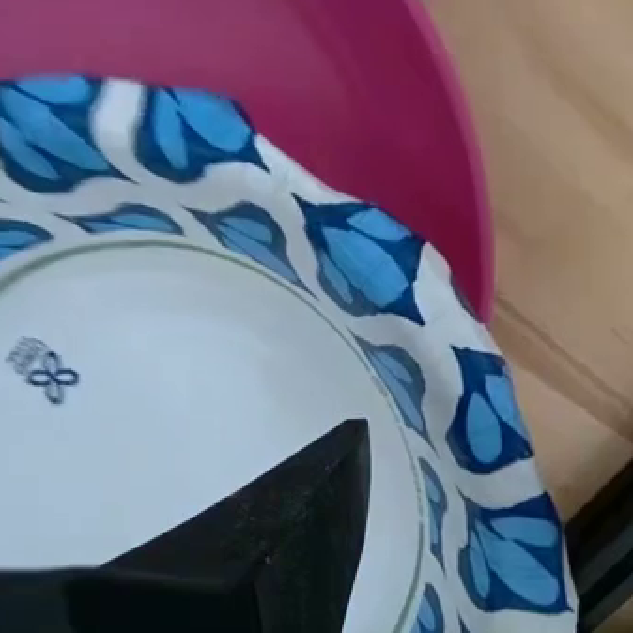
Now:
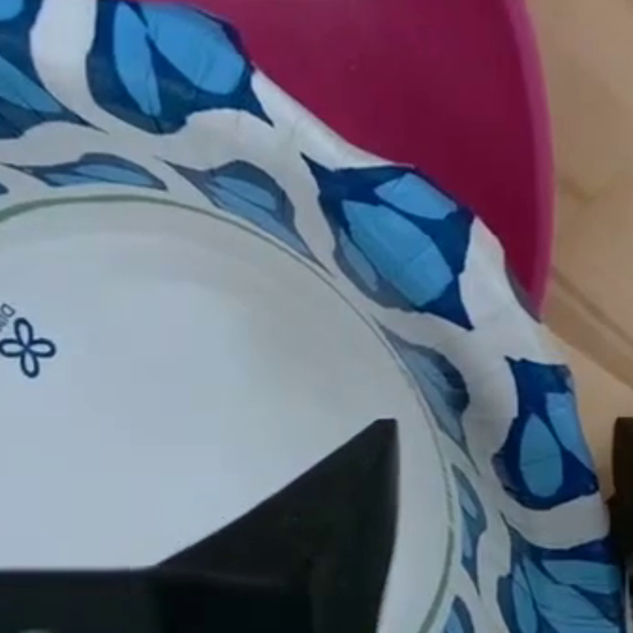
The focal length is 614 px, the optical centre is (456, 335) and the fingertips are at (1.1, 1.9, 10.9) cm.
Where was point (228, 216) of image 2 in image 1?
[232, 255]
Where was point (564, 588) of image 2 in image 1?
[509, 544]
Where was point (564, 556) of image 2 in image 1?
[507, 514]
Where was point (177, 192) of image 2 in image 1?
[192, 235]
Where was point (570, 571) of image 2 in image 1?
[512, 528]
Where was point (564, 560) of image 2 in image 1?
[507, 517]
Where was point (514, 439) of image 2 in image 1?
[461, 415]
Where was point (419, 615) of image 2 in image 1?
[395, 612]
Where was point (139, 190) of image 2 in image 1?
[161, 235]
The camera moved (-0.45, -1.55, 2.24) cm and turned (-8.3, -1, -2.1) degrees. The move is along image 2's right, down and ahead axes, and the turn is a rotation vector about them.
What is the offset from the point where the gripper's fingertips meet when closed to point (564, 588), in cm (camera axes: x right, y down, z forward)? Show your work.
Same point in image 1: (509, 544)
Lens distortion: small
Without the rotation = (509, 544) rotated by (8.3, 1, 2.1) degrees = (512, 451)
Disparity in y = 451 - 588 = -137 px
Pixels from centre = 451 - 335 = 116 px
Depth = (focal length * move down - pixels from centre * move ahead) / disparity = (614 * (-1.55) - 116 * 2.24) / (-137) = (-951.7 - 259.84) / (-137) = -1211.54 / (-137) = 8.8 cm
Right of the camera = (x - centre x) * depth / focal length = (564 - 456) * 8.8 / 614 = 1.5 cm
Down from the camera = (y - centre y) * depth / focal length = (588 - 335) * 8.8 / 614 = 3.6 cm
From the fingertips = (right, down, depth) - fingertips = (1.5, 3.6, 8.8) - (1.1, 1.9, 10.9) = (0.4, 1.7, -2.1) cm
Between the fingers? maybe
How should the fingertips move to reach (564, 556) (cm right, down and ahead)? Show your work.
Same point in image 1: (507, 514)
Lens distortion: small
Without the rotation = (507, 514) rotated by (8.3, 1, 2.1) degrees = (511, 423)
Disparity in y = 423 - 556 = -133 px
Pixels from centre = 423 - 335 = 88 px
Depth = (focal length * move down - pixels from centre * move ahead) / disparity = (614 * (-1.55) - 88 * 2.24) / (-133) = (-951.7 - 197.12) / (-133) = -1148.82 / (-133) = 8.6 cm
Right of the camera = (x - centre x) * depth / focal length = (564 - 456) * 8.6 / 614 = 1.5 cm
Down from the camera = (y - centre y) * depth / focal length = (556 - 335) * 8.6 / 614 = 3.1 cm
From the fingertips = (right, down, depth) - fingertips = (1.5, 3.1, 8.6) - (1.1, 1.9, 10.9) = (0.4, 1.2, -2.3) cm
Between the fingers? maybe
